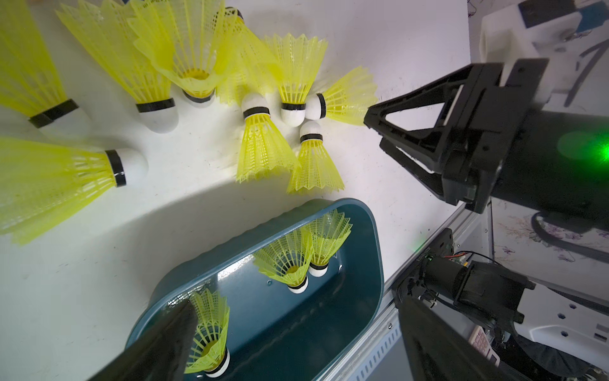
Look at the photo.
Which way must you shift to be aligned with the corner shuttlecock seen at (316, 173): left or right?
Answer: Right
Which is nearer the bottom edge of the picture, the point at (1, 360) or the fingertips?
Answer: The point at (1, 360)
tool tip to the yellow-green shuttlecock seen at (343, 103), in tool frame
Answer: Right: 4.9cm; up: 5.8cm; forward: 19.8cm
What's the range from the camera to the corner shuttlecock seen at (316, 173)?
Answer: Approx. 21.8cm
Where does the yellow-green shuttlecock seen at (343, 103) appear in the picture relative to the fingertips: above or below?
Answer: Above
